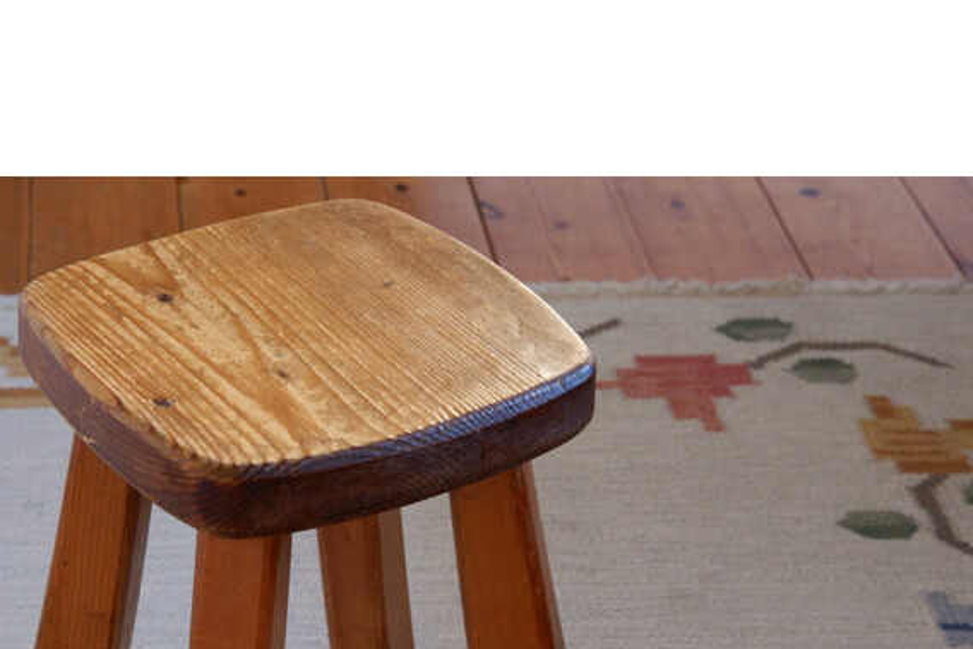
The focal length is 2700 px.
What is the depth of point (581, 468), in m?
2.236
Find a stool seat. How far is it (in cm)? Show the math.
Position in the image: (304, 369)
Edge pixels: (26, 358), (591, 374)
Size in the image = sqrt((591 - 26)**2 + (374 - 358)**2) = 565 px
Real size ~ 32.2 cm
Distance = focal length * real size / size in the image = 2700 * 32.2 / 565 = 153.9 cm
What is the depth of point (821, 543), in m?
2.138
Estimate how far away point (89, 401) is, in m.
1.514
